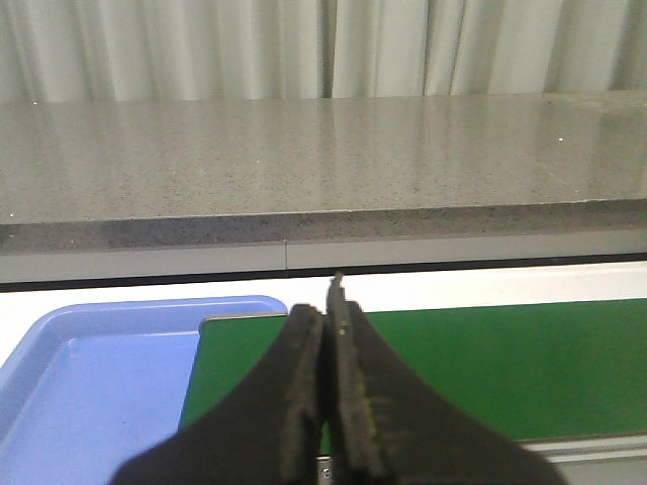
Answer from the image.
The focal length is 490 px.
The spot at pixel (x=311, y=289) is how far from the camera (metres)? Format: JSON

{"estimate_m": 0.618}

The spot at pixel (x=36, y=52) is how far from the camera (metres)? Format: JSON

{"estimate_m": 1.075}

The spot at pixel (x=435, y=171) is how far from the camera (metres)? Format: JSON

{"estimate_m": 0.732}

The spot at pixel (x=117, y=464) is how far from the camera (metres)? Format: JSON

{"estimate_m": 0.395}

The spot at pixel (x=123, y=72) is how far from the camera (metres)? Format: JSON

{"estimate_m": 1.125}

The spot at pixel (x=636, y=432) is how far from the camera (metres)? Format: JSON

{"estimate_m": 0.337}

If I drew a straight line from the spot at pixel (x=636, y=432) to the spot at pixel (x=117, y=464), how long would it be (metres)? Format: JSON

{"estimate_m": 0.382}

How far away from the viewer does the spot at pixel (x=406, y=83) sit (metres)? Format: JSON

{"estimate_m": 1.225}

